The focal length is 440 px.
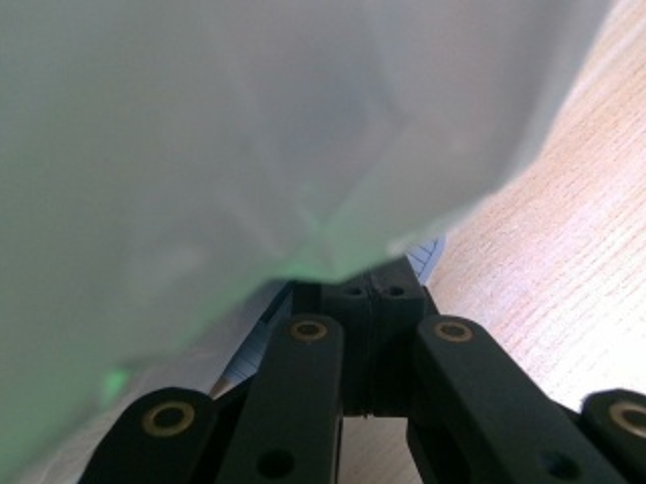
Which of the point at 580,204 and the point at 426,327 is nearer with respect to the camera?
the point at 426,327

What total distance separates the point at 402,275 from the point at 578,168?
75mm

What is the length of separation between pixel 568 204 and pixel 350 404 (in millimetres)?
87

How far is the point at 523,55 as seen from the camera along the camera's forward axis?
0.14 meters

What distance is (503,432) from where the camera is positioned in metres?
0.05

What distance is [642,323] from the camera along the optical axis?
110mm

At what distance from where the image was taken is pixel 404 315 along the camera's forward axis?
0.08 metres

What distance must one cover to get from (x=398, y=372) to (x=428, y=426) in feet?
0.04

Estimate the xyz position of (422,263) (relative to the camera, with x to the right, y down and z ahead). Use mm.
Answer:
(26, 6, 114)

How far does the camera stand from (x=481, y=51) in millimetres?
138

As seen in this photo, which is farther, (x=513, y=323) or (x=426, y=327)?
(x=513, y=323)

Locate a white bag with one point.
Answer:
(142, 152)

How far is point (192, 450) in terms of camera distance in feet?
0.16

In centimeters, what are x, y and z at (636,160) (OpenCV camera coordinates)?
(8.9, -2.3, 12.5)

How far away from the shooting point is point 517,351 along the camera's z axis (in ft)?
0.37

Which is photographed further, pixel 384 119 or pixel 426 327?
pixel 384 119

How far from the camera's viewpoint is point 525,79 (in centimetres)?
13.7

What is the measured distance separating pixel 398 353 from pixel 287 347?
0.071ft
